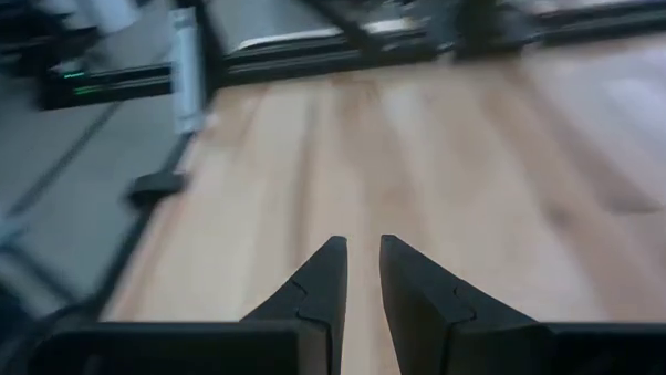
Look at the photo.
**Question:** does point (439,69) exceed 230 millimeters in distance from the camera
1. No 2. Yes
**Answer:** 2

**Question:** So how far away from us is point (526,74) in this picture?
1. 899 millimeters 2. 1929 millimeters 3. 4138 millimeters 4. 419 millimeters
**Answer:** 4

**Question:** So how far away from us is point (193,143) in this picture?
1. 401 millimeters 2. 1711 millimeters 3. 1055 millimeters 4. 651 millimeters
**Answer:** 1

